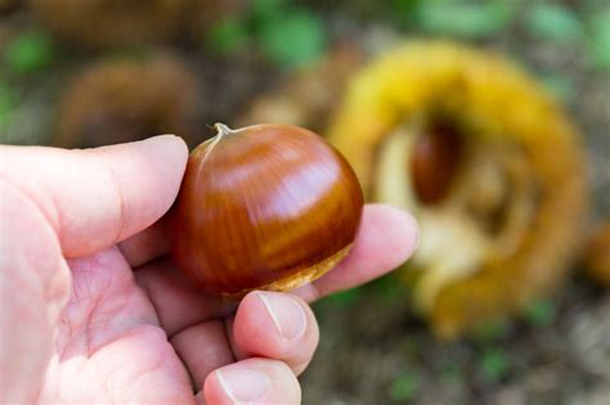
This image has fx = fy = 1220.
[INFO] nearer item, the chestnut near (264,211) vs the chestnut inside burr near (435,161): the chestnut
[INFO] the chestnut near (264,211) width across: 4 centimetres
